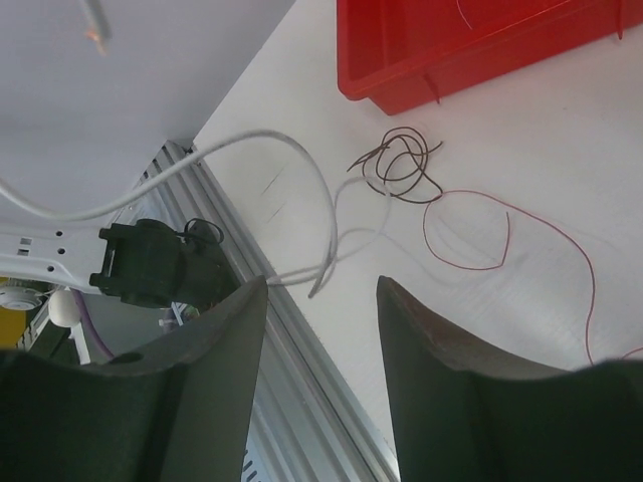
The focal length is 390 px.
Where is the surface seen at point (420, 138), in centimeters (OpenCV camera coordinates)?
(9.8, -10.8, 39.1)

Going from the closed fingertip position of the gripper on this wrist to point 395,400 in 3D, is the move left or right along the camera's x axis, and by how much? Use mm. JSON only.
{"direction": "right", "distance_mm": 23}

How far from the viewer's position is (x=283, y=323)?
1.416ft

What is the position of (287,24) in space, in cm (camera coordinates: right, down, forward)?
(-5.1, -32.5, 57.0)

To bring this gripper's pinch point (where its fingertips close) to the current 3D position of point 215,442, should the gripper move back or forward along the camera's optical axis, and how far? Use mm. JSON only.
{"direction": "back", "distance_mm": 66}

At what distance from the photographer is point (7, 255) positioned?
1.137 ft

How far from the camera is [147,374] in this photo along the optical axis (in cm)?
6.1

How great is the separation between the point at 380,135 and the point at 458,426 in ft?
1.28

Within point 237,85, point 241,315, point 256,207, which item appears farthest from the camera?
point 237,85

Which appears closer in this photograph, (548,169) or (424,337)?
(424,337)

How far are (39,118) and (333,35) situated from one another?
437 millimetres

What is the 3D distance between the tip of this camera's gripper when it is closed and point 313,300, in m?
0.27

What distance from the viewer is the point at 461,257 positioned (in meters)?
0.34

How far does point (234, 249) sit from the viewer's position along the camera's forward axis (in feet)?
1.67

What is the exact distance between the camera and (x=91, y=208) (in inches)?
27.24

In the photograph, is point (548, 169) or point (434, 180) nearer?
point (548, 169)

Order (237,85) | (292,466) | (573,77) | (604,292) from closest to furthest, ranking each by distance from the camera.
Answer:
(604,292)
(573,77)
(292,466)
(237,85)

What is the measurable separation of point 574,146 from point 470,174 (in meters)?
0.08

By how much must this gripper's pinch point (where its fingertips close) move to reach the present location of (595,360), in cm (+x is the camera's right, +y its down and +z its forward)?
(18.9, 6.2, 11.8)

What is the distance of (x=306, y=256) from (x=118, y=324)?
381mm

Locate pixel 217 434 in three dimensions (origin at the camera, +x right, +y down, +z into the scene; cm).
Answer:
(-2.3, 4.1, 8.4)

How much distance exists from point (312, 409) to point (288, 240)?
185 millimetres

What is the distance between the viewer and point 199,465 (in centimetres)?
7.7

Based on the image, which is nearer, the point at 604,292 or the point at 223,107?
the point at 604,292

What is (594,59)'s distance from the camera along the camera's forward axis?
31.7 centimetres

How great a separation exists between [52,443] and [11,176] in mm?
723

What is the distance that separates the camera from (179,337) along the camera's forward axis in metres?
0.09
